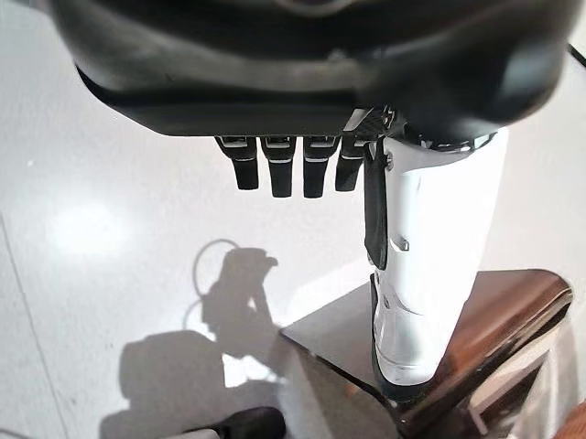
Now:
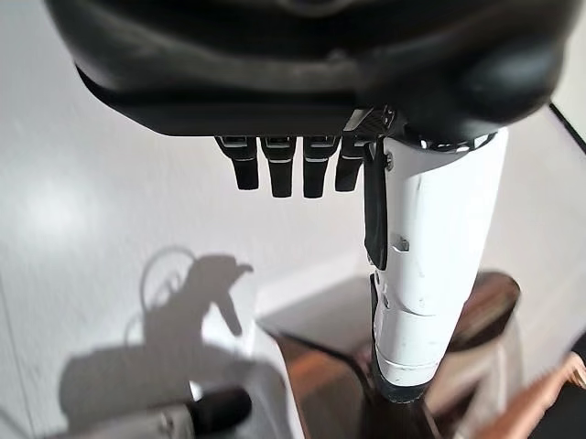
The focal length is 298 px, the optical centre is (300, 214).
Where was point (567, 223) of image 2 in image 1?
out of view
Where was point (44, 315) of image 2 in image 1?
[74, 347]
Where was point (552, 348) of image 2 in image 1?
out of view
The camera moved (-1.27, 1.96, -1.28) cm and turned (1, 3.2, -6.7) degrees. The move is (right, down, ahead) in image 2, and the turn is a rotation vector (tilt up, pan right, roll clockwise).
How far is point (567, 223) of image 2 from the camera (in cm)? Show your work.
Same point in image 1: out of view, so can't triangulate
Estimated depth ≈ 94.5 cm
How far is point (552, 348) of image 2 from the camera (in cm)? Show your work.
Same point in image 1: out of view, so can't triangulate
Estimated depth ≈ 79.0 cm
